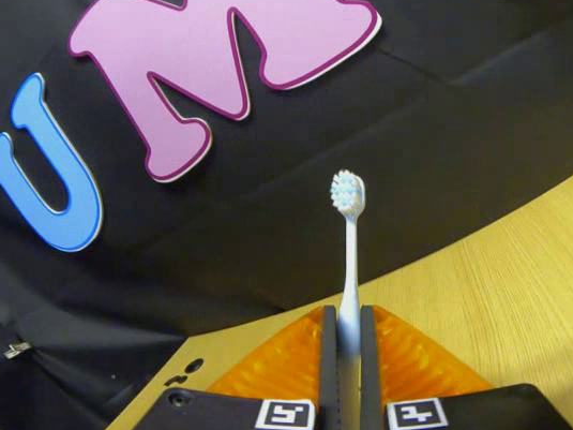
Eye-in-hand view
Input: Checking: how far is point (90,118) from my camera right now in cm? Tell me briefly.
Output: Point (90,118) sits about 44.2 centimeters away.
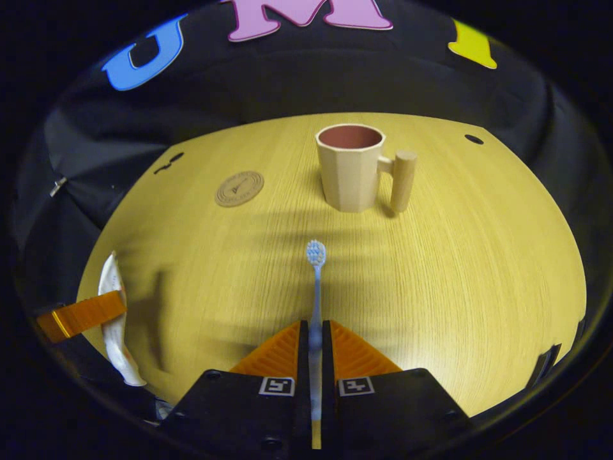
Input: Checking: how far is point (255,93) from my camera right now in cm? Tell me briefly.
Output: Point (255,93) sits about 41.7 centimeters away.
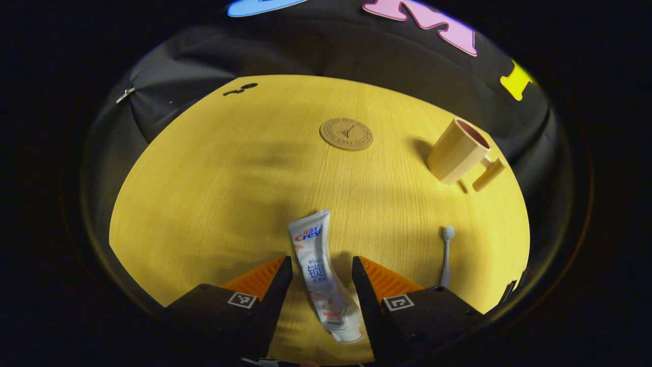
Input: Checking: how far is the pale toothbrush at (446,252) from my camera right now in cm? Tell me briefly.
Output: The pale toothbrush at (446,252) sits about 15.6 centimeters away.
